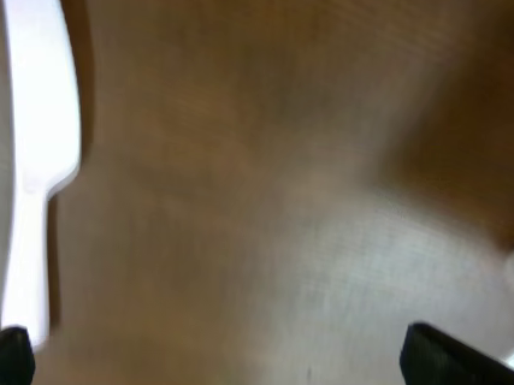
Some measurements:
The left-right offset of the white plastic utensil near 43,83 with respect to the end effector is 55 mm left.
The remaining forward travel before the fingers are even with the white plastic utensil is 56 mm.
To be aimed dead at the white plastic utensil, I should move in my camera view up.
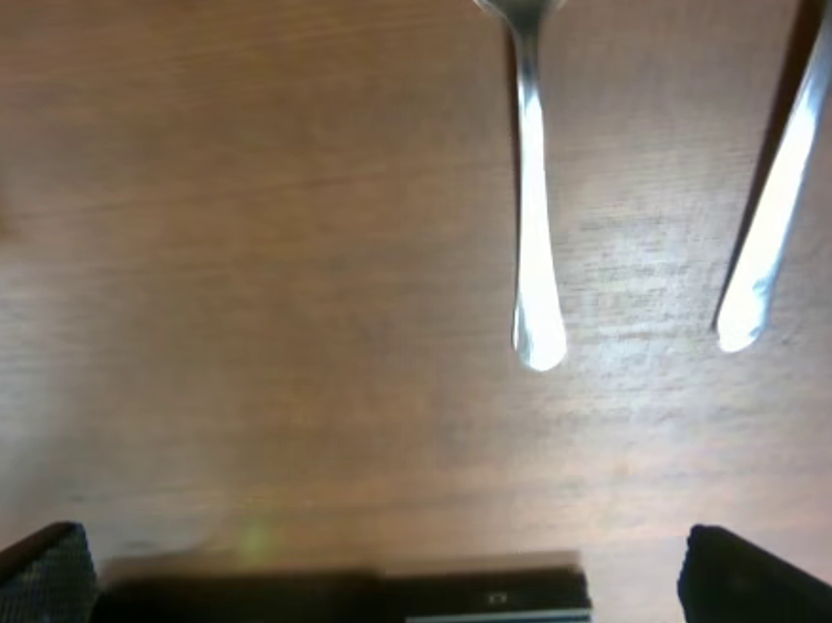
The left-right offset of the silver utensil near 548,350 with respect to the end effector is 66 mm right.
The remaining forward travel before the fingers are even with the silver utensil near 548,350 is 150 mm.
